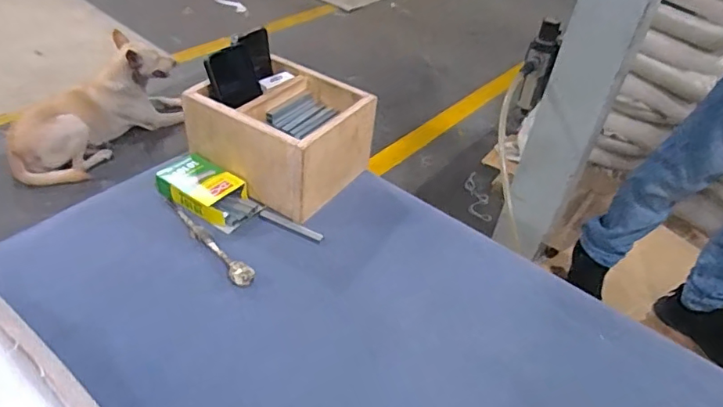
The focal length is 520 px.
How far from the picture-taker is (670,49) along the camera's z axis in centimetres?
160.7

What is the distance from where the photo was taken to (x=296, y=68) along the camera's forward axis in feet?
2.748

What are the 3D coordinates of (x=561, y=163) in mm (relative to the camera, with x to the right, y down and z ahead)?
(458, -90, 1194)

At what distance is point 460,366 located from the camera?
601mm

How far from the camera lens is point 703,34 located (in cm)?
154.7

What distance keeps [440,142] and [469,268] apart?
167.0cm

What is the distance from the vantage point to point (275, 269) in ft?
2.250

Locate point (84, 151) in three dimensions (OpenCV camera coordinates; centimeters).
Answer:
(-107.7, -20.2, 202.6)

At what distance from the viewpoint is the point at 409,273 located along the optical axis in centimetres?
70.3

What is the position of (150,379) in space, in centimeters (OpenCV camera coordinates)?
(-22.1, 18.4, 54.6)

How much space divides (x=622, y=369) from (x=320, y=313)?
0.370 meters

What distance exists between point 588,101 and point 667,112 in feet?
2.578

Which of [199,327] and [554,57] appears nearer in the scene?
[199,327]

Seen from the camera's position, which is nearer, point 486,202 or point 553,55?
point 553,55

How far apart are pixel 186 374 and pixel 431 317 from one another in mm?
292

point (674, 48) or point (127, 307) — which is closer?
point (127, 307)

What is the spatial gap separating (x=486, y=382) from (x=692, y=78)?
1.483 meters

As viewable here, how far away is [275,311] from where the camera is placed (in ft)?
2.075

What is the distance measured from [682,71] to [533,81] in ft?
2.633

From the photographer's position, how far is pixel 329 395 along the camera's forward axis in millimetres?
562

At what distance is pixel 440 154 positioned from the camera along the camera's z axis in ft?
7.468

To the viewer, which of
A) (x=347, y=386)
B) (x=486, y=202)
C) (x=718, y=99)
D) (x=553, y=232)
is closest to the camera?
(x=347, y=386)

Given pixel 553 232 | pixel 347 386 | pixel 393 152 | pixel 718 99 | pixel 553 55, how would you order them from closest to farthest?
pixel 347 386 → pixel 718 99 → pixel 553 55 → pixel 553 232 → pixel 393 152
